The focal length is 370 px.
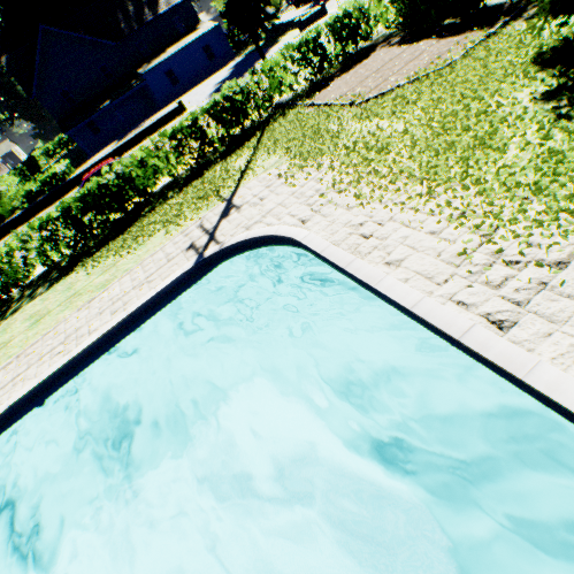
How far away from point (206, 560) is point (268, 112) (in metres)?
16.2

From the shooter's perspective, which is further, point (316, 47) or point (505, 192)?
point (316, 47)

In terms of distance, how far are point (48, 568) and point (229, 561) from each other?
5.25m

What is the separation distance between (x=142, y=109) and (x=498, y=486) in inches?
2025

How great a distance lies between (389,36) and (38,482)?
20752mm

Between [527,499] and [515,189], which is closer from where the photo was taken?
[527,499]

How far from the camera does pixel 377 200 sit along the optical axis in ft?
24.4

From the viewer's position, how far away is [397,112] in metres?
9.96

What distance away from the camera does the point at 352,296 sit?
24.2ft

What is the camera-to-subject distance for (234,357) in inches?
436

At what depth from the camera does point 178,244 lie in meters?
11.0

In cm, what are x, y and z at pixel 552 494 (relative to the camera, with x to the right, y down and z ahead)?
(374, 291, 486)

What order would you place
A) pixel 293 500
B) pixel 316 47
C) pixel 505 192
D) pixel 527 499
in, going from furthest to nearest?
pixel 316 47 → pixel 293 500 → pixel 505 192 → pixel 527 499

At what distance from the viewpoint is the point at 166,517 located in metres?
8.10

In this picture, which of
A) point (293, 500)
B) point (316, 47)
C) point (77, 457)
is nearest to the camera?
point (293, 500)

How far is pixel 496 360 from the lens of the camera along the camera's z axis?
3.89 meters

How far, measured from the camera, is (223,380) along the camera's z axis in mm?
10524

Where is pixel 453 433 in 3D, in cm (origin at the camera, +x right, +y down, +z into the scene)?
(291, 255, 616)

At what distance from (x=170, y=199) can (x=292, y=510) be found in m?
11.7

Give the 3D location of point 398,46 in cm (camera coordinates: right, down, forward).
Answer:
(450, -958, 1471)

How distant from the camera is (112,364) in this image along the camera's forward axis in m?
9.58

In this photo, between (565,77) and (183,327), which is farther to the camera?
(183,327)

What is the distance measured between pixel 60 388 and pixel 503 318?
974cm
